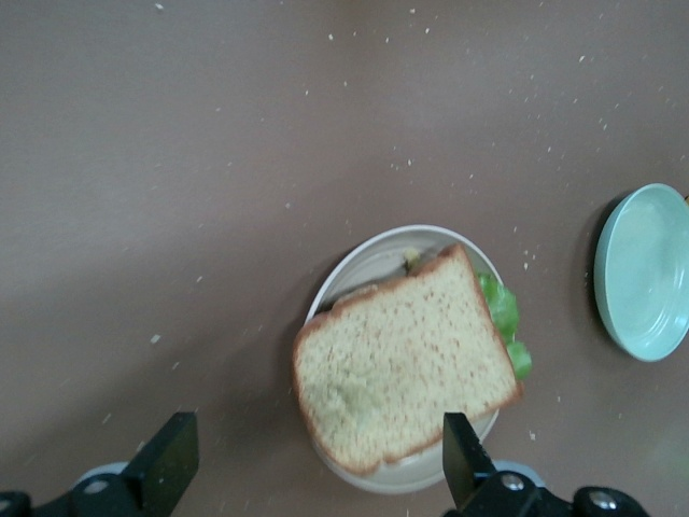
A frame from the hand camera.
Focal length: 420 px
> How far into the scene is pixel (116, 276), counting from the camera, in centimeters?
24.2 centimeters.
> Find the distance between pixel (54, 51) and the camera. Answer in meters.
0.225 meters.
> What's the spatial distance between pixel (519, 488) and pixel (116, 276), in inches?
9.1 inches.
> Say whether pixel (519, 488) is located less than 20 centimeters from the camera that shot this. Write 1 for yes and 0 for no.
1
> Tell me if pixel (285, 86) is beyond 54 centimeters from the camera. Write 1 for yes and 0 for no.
0
